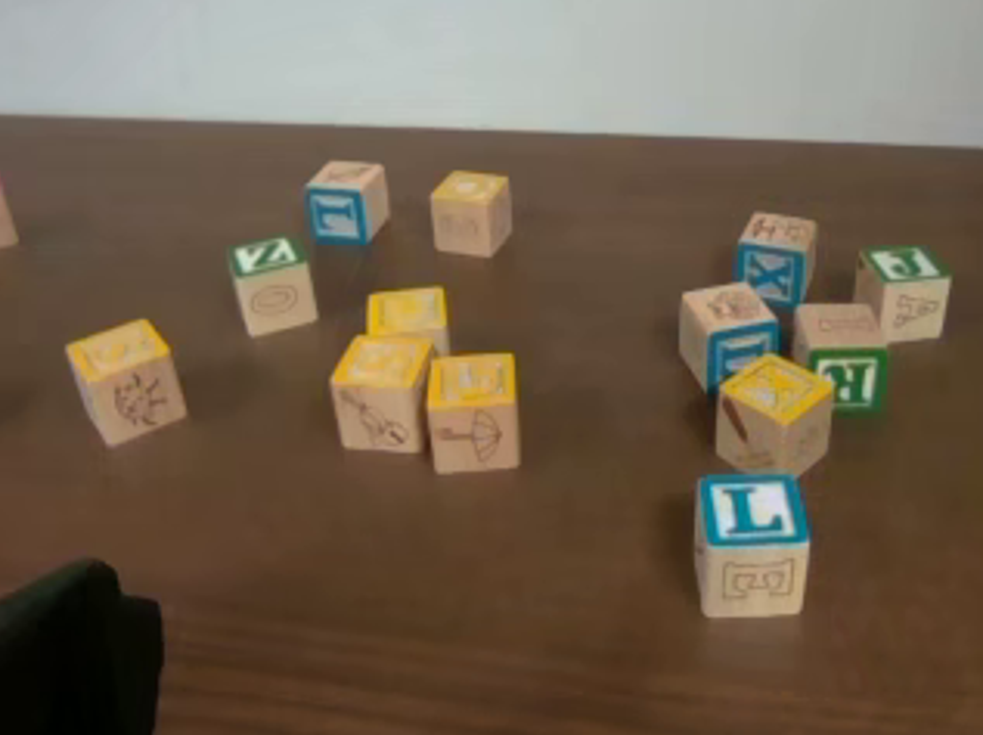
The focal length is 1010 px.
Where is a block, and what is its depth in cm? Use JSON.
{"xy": [751, 531], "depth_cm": 29.5}
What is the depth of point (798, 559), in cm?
29.6
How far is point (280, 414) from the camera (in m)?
0.393
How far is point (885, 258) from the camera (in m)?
0.433
